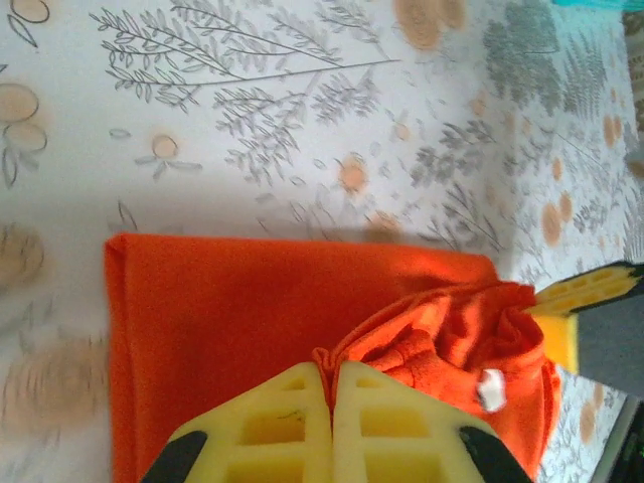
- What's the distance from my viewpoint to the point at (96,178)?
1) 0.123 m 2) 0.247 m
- 1
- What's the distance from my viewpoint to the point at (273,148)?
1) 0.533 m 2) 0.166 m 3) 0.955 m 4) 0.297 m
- 2
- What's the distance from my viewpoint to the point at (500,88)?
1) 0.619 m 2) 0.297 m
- 2
